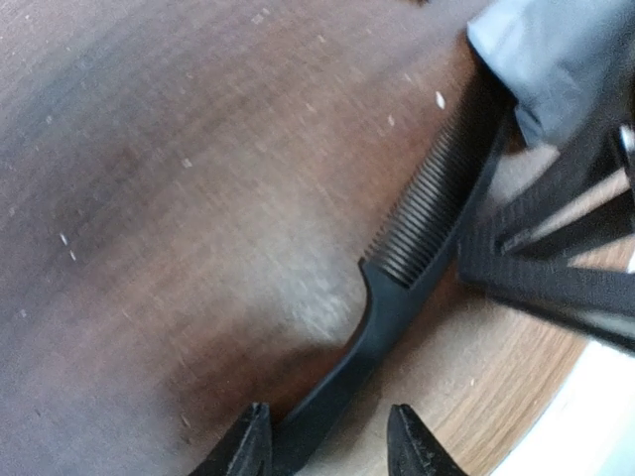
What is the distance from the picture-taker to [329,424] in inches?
3.99

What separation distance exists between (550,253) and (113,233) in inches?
5.50

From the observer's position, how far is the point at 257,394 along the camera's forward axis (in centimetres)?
9.5

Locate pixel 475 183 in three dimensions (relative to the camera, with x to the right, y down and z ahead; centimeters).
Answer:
(5.5, -2.4, 11.4)

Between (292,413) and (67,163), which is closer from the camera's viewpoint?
(67,163)

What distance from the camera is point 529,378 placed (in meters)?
0.130

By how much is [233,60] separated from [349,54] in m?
0.039

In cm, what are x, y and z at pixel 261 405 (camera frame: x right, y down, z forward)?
(-2.0, 4.7, 9.2)

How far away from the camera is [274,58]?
0.093m

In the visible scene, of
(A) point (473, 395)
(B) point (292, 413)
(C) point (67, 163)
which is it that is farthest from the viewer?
(A) point (473, 395)

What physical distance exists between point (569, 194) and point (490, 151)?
0.154 feet

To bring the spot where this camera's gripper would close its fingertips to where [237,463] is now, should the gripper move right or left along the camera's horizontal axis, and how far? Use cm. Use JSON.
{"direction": "left", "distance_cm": 2.2}

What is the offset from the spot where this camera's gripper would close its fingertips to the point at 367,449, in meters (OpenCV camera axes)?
(0.014, 0.021, 0.014)

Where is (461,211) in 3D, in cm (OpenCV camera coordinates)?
(4.8, -1.3, 11.2)

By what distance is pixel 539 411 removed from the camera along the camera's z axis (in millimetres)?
134

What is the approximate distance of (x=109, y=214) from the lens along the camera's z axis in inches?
3.20

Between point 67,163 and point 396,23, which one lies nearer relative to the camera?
point 67,163

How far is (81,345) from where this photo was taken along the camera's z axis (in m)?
0.079

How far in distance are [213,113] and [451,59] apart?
9.2cm

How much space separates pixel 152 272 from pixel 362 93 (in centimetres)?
8.5

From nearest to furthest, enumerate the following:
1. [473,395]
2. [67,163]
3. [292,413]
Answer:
[67,163], [292,413], [473,395]

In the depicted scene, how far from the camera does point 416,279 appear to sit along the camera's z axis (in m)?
0.108

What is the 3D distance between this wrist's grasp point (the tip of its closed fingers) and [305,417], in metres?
0.010

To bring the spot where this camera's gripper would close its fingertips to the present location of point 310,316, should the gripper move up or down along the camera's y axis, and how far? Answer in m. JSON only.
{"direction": "up", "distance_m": 0.032}

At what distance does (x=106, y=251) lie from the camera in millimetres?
81

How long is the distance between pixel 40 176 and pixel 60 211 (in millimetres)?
14
